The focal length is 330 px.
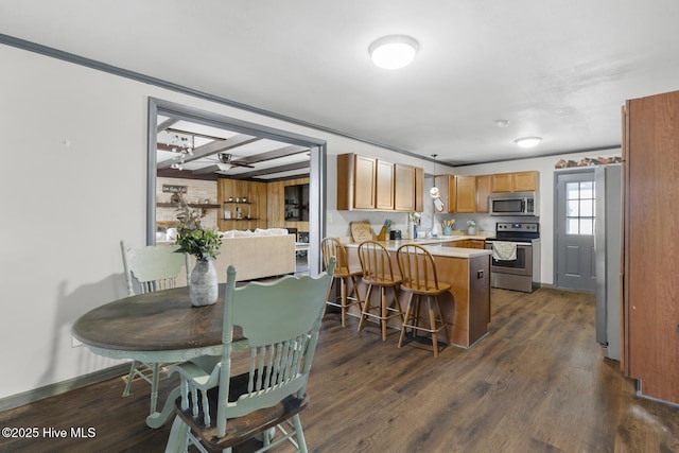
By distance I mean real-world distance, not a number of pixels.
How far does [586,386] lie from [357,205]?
112 inches

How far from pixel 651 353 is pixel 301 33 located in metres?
3.06

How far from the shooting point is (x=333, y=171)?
4402 millimetres

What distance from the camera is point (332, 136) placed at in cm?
439

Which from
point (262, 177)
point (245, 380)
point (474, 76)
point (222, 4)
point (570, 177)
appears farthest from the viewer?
point (262, 177)

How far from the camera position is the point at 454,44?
2.19m

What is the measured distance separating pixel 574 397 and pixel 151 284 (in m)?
3.07

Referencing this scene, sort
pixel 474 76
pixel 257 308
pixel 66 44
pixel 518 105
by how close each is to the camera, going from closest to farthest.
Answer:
pixel 257 308 → pixel 66 44 → pixel 474 76 → pixel 518 105

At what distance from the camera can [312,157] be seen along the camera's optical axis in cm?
429

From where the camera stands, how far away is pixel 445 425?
1.96m

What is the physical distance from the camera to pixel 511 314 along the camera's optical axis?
421 cm

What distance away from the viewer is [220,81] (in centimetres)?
280

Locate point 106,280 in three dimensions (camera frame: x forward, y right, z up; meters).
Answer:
(2.52, -1.75, -0.41)

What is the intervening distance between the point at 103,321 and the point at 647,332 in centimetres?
319

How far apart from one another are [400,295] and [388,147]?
2.56 m

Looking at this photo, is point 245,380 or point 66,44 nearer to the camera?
point 245,380

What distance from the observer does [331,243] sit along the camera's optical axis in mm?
4098

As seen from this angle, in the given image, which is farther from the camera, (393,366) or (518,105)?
(518,105)

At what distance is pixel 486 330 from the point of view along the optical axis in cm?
344

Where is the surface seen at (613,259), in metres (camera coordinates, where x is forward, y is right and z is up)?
(2.95, 2.41, -0.29)

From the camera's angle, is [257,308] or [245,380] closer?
[257,308]

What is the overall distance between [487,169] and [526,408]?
5.28m

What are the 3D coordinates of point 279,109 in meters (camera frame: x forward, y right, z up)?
(3.54, -0.63, 1.23)
